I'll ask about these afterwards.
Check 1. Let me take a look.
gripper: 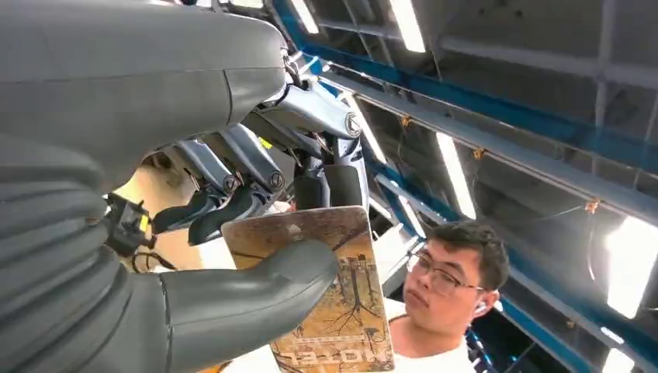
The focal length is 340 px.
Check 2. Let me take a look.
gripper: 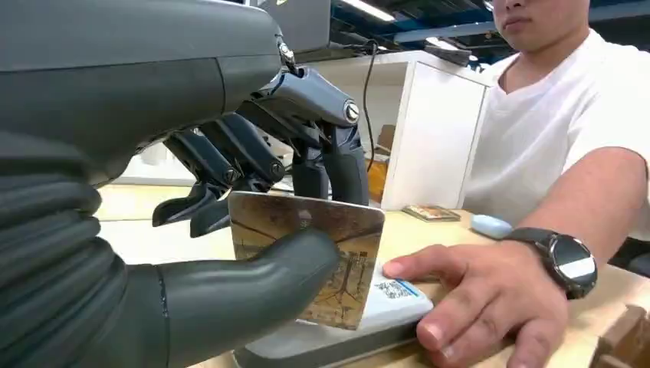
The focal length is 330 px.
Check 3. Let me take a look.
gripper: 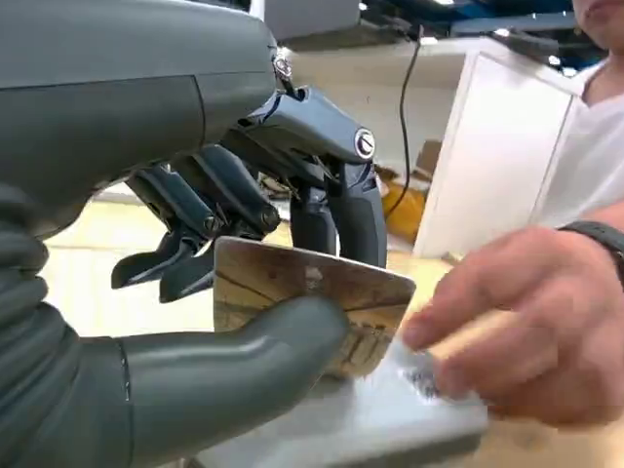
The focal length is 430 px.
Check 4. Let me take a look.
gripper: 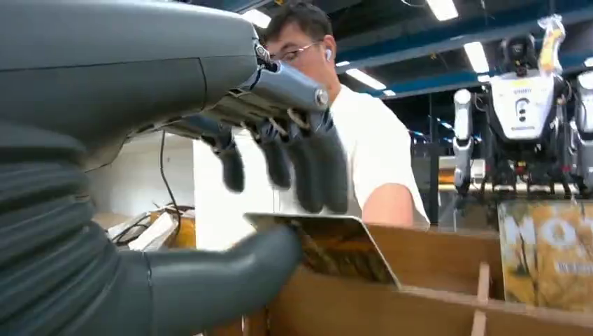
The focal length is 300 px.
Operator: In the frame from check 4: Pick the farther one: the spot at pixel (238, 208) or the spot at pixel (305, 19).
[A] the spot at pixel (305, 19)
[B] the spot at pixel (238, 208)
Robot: A
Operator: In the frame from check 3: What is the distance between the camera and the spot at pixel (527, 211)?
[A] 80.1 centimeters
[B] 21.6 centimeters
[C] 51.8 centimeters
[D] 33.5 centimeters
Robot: C
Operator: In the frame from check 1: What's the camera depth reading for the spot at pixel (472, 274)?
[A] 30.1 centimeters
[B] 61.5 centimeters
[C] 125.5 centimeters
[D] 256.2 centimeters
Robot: B
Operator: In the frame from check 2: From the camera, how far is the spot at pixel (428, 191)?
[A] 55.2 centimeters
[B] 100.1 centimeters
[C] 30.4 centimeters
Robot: A
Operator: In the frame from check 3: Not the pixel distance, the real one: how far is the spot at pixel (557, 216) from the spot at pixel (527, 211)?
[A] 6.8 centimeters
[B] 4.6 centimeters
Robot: A
